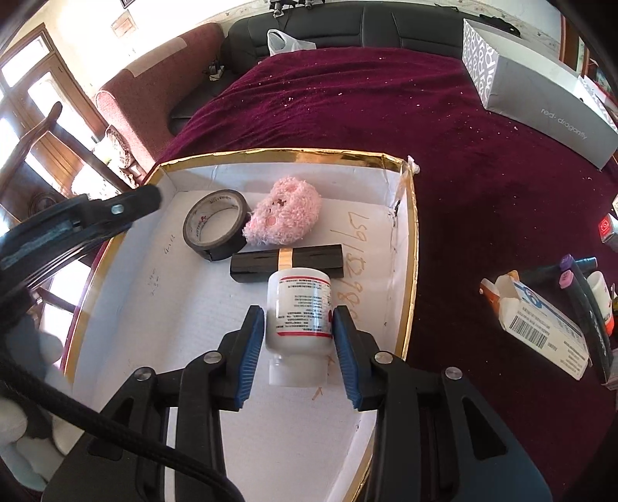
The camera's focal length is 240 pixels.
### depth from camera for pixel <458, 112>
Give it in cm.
20.4 cm

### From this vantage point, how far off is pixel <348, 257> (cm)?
15.4 cm

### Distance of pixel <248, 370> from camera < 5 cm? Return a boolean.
false

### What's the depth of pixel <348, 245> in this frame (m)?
0.158 m

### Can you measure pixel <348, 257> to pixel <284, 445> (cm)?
12.6 cm

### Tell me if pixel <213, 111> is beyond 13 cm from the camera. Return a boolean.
true

